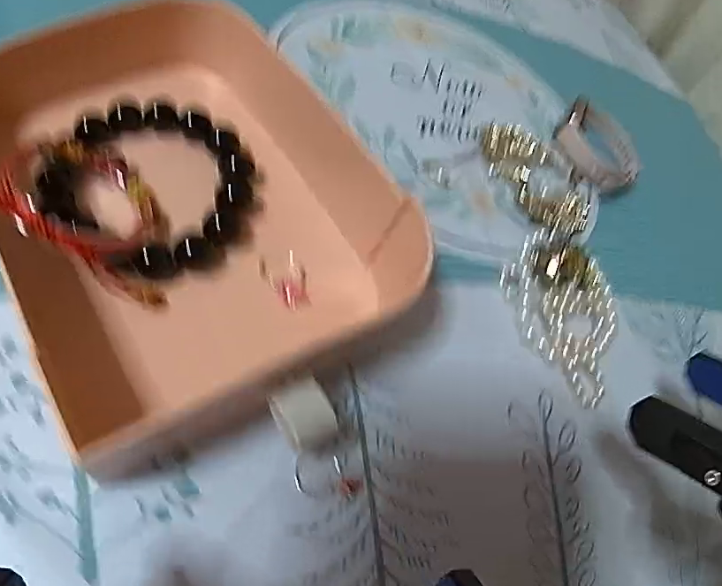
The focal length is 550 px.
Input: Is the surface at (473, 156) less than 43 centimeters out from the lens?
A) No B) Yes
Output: B)
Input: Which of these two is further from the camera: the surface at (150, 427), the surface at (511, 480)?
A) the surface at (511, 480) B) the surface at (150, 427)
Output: A)
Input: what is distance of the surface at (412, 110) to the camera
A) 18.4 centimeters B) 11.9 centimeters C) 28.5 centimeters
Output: C)
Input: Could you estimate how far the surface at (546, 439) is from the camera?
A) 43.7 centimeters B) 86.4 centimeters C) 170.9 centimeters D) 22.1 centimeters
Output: D)
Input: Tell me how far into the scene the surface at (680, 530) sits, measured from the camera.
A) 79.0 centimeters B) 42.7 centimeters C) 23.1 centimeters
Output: C)
